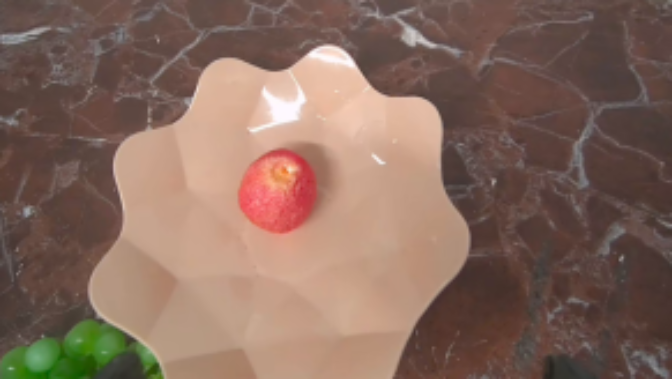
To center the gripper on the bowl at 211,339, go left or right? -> For the bowl at 211,339, it's left.
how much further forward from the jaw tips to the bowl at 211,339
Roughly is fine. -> 12 centimeters more.
